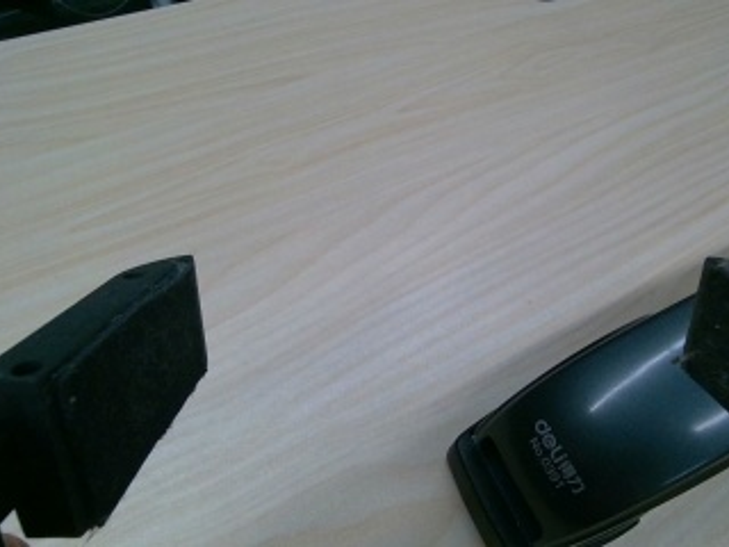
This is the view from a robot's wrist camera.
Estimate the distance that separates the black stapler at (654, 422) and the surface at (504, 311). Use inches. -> 3.1in
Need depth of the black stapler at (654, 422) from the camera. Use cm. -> 14.1cm
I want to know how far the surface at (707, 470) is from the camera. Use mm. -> 133mm
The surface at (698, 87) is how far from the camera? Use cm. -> 29.6cm
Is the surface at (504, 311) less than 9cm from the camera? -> nope
